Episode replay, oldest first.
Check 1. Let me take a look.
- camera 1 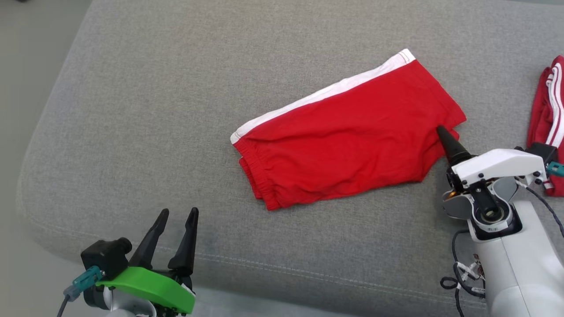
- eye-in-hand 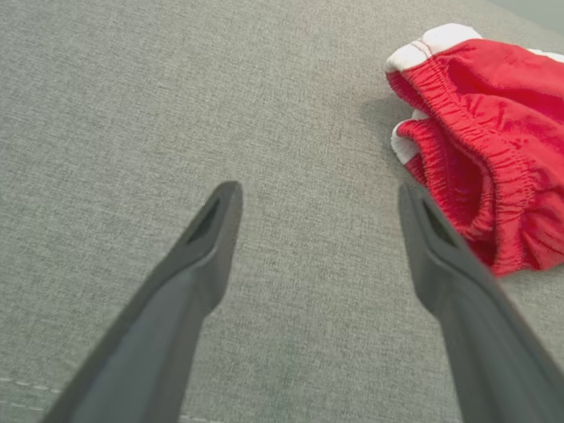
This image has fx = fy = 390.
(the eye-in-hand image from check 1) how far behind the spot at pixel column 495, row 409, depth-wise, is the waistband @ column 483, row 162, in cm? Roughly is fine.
around 10 cm
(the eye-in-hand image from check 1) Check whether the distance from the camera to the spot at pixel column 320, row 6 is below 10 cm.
no
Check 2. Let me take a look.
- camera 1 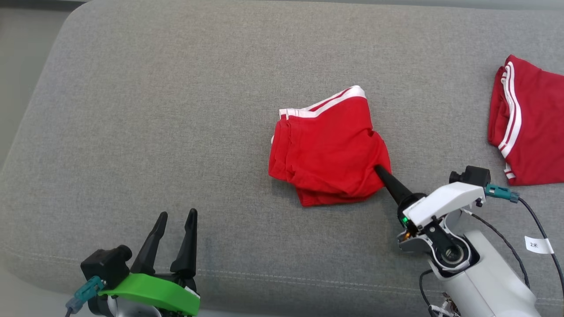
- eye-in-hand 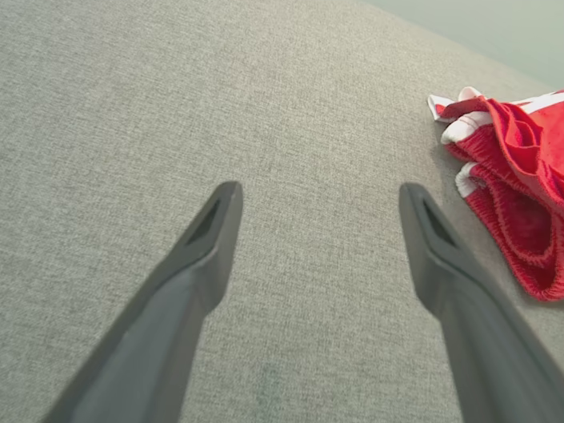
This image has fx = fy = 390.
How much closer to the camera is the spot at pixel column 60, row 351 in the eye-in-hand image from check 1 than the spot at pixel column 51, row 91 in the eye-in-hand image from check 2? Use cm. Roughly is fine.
4 cm
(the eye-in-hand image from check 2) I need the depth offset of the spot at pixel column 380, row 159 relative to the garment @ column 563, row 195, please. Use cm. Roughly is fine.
around 4 cm
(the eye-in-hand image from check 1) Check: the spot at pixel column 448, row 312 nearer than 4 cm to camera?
no
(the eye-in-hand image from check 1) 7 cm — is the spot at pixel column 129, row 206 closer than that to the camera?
no
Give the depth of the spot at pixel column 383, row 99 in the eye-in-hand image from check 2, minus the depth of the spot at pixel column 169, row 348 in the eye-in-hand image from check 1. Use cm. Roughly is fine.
20 cm
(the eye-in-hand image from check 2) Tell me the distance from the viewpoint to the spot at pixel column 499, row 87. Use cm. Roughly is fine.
around 35 cm
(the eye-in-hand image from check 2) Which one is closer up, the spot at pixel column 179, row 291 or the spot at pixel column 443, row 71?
the spot at pixel column 179, row 291
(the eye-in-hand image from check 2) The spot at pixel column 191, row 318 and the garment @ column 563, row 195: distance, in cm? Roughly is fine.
around 20 cm
